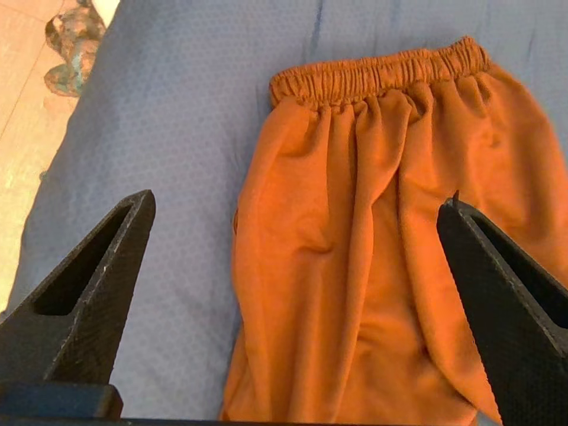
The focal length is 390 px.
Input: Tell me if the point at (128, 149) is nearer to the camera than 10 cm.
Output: no
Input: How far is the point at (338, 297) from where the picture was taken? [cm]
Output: 31.6
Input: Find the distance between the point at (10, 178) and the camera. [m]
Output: 0.787
